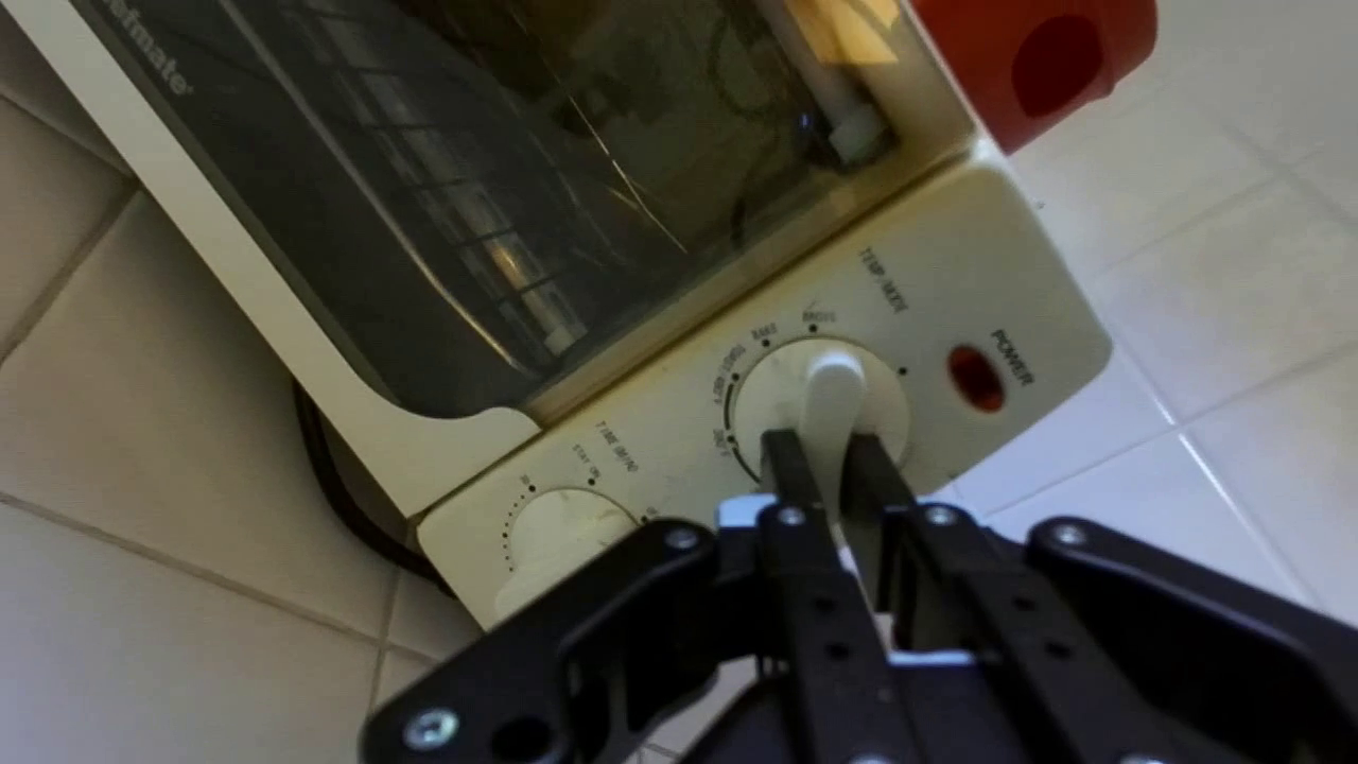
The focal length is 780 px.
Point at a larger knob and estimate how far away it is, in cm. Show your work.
Pixel: (822, 391)
Edge pixels: (747, 375), (903, 458)
Size in the image = √((903 − 747)² + (458 − 375)²) = 177 px
Real size ≈ 3.8 cm
Depth = focal length × real size / size in the image = 780 × 3.8 / 177 = 16.7 cm
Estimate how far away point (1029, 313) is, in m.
0.158
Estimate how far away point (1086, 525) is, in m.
0.122
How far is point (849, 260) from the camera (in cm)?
16.3
